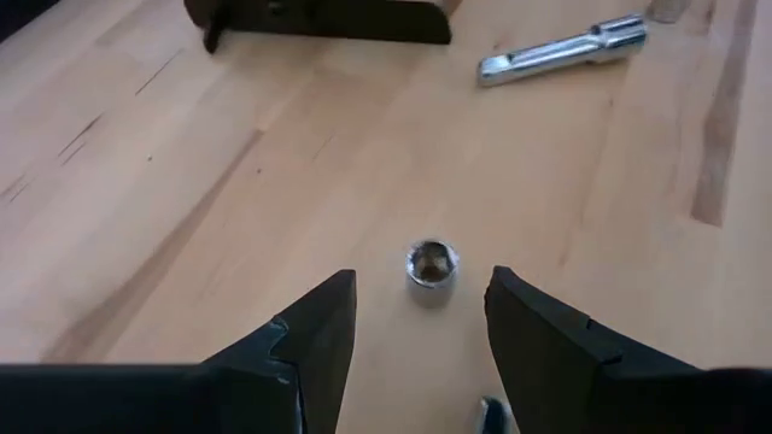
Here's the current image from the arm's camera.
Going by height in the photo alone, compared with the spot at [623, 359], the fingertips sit higher.
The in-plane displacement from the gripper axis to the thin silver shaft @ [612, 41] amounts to 84 millimetres to the right and 71 millimetres up.
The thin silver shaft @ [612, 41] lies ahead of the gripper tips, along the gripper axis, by 84 millimetres.
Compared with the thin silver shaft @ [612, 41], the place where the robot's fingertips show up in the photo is lower.
